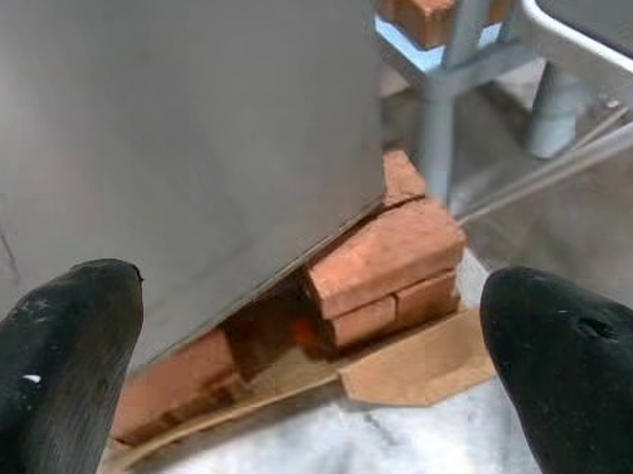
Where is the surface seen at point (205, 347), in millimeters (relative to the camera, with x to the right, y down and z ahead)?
(-160, 160, 773)

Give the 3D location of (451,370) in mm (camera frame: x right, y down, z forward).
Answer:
(196, 196, 801)

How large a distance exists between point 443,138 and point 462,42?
15.9cm

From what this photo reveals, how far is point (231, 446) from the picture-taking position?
0.784 m

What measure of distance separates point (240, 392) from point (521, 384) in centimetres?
75.2

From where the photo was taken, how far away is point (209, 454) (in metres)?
0.783

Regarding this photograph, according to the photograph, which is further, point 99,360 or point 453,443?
point 453,443

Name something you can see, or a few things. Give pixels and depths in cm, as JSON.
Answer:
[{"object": "bricks", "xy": [382, 264], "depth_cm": 69.0}]

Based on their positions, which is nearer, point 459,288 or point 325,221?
point 325,221

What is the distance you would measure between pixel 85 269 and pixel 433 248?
2.072 feet

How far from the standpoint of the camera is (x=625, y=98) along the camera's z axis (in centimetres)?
54.6

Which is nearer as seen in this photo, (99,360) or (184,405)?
(99,360)

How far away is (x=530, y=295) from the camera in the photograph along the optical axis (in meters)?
0.089

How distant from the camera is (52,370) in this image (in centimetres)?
6.2

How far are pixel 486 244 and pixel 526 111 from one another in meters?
0.280

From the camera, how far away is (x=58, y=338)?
6.6 cm

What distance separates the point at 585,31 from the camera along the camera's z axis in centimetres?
57.7

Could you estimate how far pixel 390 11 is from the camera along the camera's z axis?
0.798 meters
